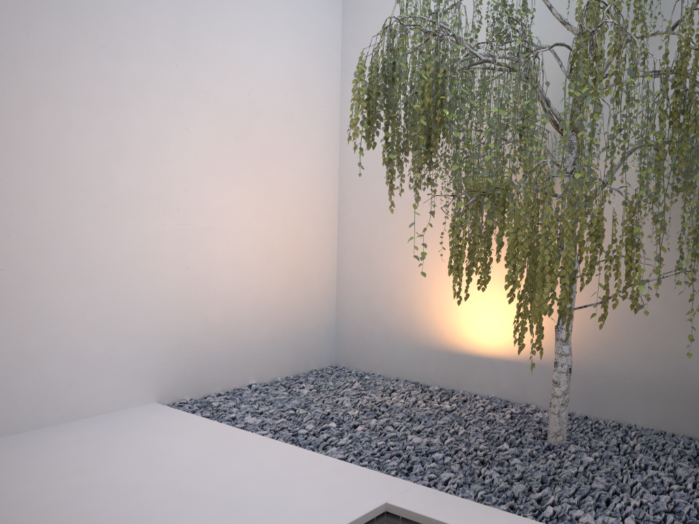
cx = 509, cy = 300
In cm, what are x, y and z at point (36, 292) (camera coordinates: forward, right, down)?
(303, -251, -4)

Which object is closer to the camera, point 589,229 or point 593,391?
point 589,229

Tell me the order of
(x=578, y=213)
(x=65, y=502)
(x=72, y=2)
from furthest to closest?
(x=72, y=2), (x=65, y=502), (x=578, y=213)

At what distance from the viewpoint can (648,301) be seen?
3507 millimetres

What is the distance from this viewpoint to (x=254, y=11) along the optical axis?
3941mm

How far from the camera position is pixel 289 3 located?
13.7ft

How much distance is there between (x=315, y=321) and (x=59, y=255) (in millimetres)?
1833

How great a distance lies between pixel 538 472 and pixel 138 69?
10.7ft

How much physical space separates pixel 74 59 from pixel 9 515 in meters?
2.33

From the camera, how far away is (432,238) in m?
4.30

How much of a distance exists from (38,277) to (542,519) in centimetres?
291

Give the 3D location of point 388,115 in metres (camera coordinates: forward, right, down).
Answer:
(2.38, -0.52, -0.77)

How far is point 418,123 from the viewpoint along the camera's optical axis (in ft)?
7.71

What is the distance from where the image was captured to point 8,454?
275 cm

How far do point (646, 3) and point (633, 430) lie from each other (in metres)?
2.55

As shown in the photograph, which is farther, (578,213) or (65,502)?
(65,502)

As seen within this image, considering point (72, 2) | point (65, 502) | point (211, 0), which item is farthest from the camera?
point (211, 0)

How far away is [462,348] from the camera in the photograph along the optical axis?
4229 millimetres

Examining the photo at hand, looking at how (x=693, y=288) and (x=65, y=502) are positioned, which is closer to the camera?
(x=65, y=502)

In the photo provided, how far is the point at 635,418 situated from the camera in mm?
3602

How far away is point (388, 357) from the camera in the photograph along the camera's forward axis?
15.1ft

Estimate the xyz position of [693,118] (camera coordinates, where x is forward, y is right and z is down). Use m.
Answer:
(2.23, 0.69, -0.71)

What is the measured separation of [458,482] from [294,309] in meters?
2.45
